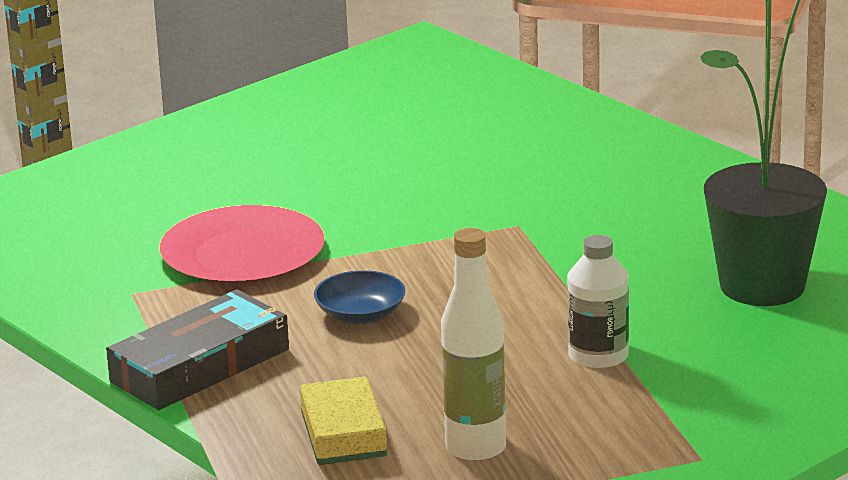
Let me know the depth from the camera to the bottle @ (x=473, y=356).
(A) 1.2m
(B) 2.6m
B
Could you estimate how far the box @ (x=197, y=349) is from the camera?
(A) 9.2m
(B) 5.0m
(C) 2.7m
C
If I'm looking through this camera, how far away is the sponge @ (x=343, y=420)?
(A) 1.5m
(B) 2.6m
B
